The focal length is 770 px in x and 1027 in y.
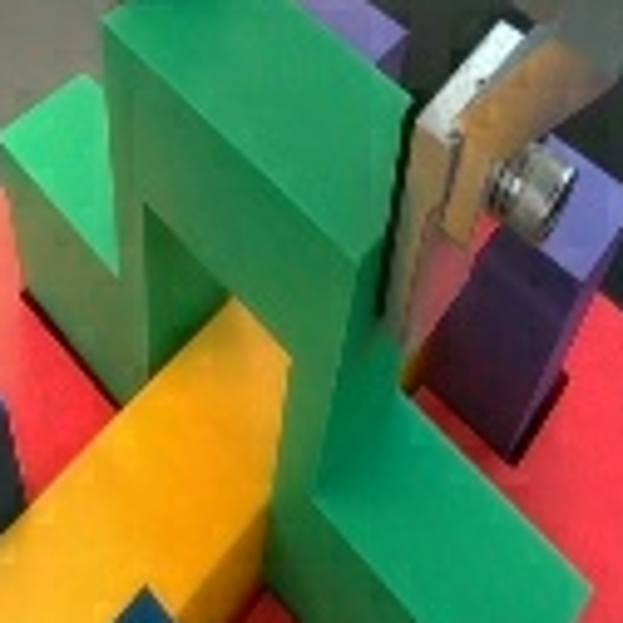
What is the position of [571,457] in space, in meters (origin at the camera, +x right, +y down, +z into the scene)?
(0.072, 0.031, 0.224)

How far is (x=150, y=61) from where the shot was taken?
0.422 ft

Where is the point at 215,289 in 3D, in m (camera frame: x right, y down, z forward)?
(-0.025, -0.004, 0.194)

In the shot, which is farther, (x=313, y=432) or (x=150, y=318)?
(x=150, y=318)

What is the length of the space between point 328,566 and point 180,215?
6.2 cm

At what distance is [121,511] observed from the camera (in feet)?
0.545

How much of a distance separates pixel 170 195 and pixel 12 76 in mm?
251

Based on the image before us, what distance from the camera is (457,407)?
22.3 cm

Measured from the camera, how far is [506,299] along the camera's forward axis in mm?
196

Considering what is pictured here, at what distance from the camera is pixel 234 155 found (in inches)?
4.79

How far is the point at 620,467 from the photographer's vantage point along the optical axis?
0.735 feet

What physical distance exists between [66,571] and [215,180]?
74 mm

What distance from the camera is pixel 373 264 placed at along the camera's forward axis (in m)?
0.116

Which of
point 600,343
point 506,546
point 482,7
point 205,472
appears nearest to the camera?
point 506,546

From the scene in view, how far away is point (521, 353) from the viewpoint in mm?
200

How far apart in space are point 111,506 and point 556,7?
0.387 ft

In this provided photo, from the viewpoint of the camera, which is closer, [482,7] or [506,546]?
[506,546]

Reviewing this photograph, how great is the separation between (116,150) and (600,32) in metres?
0.092

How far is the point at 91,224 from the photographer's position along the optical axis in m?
0.179

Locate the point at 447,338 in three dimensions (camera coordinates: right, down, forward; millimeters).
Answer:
(37, 6, 216)

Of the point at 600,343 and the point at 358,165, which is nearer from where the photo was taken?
the point at 358,165

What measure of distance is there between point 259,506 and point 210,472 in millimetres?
13

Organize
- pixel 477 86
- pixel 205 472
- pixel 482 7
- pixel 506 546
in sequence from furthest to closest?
pixel 482 7
pixel 205 472
pixel 506 546
pixel 477 86
